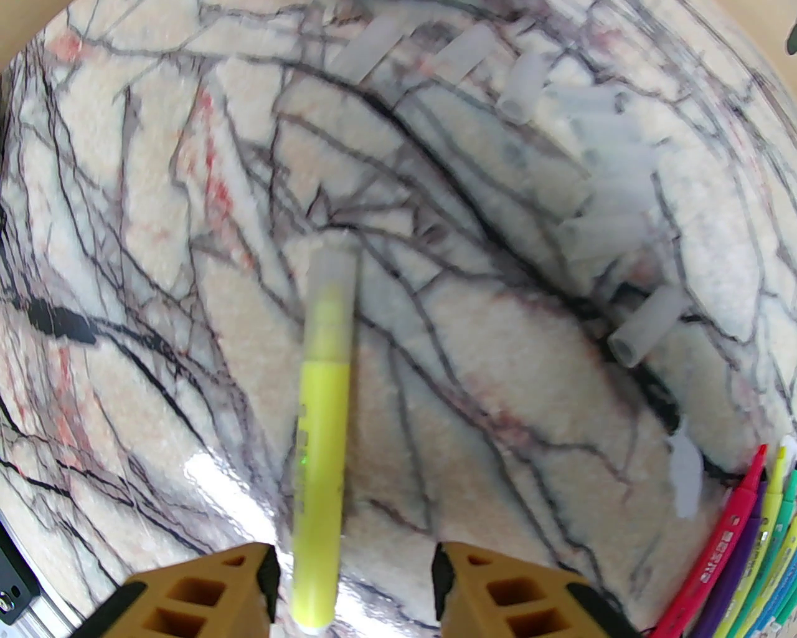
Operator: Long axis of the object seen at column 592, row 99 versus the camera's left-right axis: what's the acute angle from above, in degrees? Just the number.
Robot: 15
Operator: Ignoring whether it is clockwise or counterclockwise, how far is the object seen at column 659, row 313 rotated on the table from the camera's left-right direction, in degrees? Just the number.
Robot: 35
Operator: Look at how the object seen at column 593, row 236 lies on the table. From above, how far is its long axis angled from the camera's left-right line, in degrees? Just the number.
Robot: 10
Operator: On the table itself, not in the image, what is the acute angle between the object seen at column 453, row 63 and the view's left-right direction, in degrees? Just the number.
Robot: 51
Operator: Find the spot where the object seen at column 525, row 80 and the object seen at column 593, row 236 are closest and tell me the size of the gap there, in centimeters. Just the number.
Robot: 4.6
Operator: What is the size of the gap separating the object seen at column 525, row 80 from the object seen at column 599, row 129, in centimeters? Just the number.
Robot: 1.7
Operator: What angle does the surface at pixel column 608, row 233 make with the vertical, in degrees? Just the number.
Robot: 90
